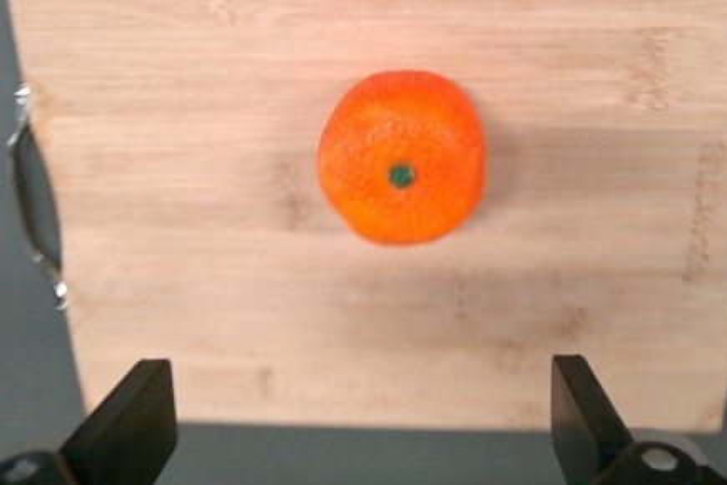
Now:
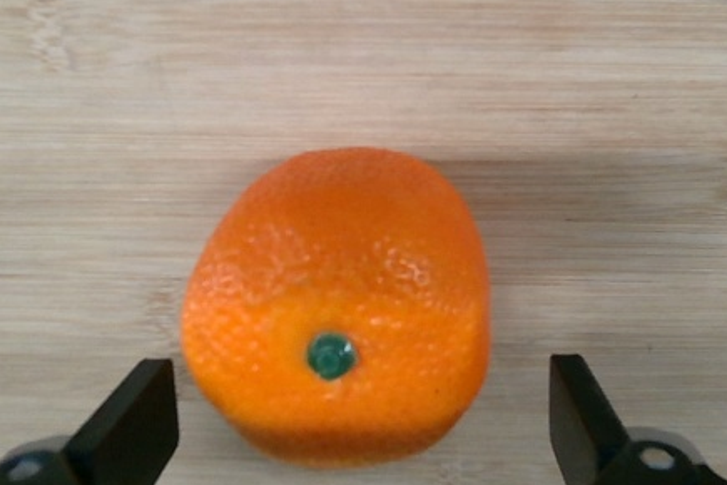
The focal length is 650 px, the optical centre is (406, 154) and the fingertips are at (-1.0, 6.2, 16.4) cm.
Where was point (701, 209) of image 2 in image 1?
[616, 108]
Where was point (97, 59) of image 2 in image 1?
[248, 18]
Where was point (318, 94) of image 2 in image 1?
[382, 38]
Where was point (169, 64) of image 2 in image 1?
[291, 20]
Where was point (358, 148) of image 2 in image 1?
[408, 70]
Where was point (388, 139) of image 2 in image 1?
[424, 65]
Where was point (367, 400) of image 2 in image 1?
[420, 198]
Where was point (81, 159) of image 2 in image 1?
[235, 80]
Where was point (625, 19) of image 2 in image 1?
out of view
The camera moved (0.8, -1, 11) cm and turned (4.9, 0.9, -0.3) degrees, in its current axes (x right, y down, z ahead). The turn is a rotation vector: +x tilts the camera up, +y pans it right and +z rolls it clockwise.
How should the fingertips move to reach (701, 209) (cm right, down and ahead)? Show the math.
Same point in image 1: (616, 108)
Lens distortion: small
Without the rotation = (616, 108) rotated by (-4.9, -0.9, 0.3) degrees = (604, 165)
Parallax in x = 604 - 701 = -97 px
Pixels from centre = 604 - 406 = 198 px
Depth = (focal length · move right - pixels from centre · move ahead) / parallax = (650 · 0.8 - 198 · 11) / (-97) = (520 - 2178) / (-97) = -1658 / (-97) = 17.1 cm
Right of the camera = (x - centre x) · depth / focal length = (701 - 406) · 17.1 / 650 = 7.8 cm
Down from the camera = (y - centre y) · depth / focal length = (209 - 154) · 17.1 / 650 = 1.4 cm
From the fingertips = (right, down, depth) - fingertips = (7.8, 1.4, 17.1) - (-1.0, 6.2, 16.4) = (8.8, -4.8, 0.7) cm
Would closing now pinch that exact spot? no
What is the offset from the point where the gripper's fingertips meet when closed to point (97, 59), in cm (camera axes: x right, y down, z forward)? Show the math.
Same point in image 1: (248, 18)
Lens distortion: small
Without the rotation = (248, 18) rotated by (-4.9, -0.9, 0.3) degrees = (240, 74)
Parallax in x = 240 - 97 = 143 px
Pixels from centre = 240 - 406 = -166 px
Depth = (focal length · move right - pixels from centre · move ahead) / parallax = (650 · 0.8 - (-166) · 11) / 143 = (520 - (-1826)) / 143 = 2346 / 143 = 16.4 cm
Right of the camera = (x - centre x) · depth / focal length = (97 - 406) · 16.4 / 650 = -7.8 cm
Down from the camera = (y - centre y) · depth / focal length = (59 - 154) · 16.4 / 650 = -2.4 cm
From the fingertips = (right, down, depth) - fingertips = (-7.8, -2.4, 16.4) - (-1.0, 6.2, 16.4) = (-6.8, -8.6, 0.0) cm
Would closing now pinch that exact spot? no
